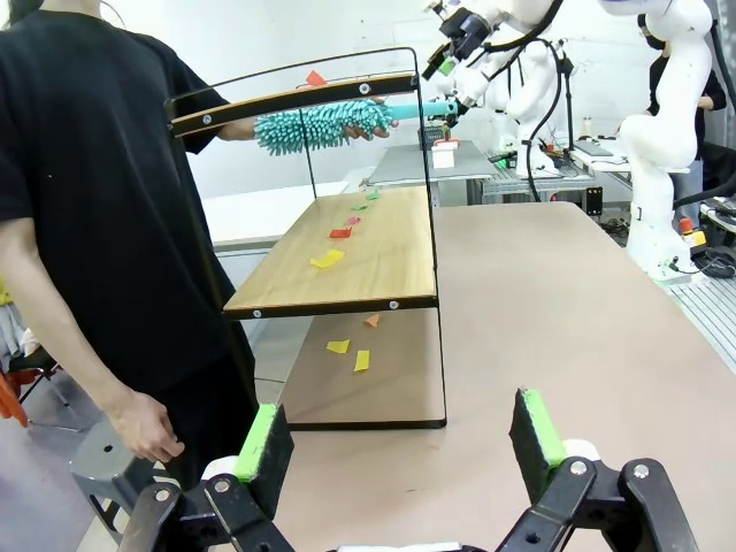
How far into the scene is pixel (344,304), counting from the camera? 361 millimeters.
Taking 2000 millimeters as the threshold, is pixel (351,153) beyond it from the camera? Yes.
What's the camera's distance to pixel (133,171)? 488 millimeters.
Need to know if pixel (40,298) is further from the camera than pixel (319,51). No.
